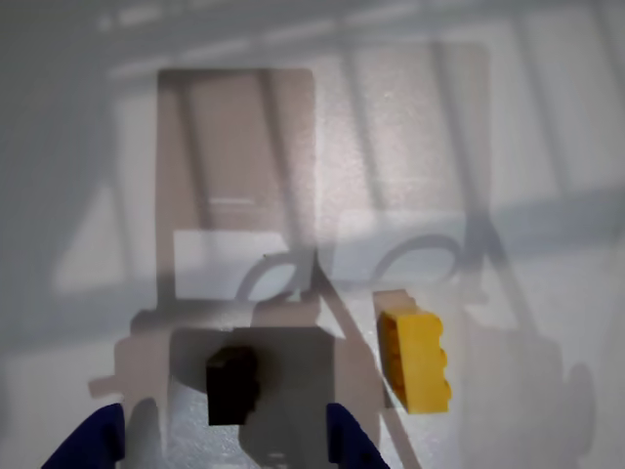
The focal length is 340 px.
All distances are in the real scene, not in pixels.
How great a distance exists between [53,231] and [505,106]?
6.62 inches

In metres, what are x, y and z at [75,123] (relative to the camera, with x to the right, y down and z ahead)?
(-0.086, -0.042, 0.123)

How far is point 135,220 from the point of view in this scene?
12.2cm

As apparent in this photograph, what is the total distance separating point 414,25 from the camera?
124 mm

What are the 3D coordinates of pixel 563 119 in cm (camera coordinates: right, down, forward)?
(9.1, -4.3, 12.1)

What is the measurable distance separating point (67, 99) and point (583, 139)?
0.614 feet

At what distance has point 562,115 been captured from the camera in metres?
0.121

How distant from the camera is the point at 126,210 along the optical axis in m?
0.122

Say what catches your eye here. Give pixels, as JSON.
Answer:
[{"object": "black lego", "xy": [232, 386]}, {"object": "yellow lego", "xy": [415, 360]}]

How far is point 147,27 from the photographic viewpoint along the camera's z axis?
125mm

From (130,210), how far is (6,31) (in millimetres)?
90

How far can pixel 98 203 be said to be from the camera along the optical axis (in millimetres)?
122

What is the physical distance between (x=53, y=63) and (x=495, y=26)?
164 mm

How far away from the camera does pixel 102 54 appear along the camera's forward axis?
12.5cm

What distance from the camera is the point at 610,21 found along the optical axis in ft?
0.401
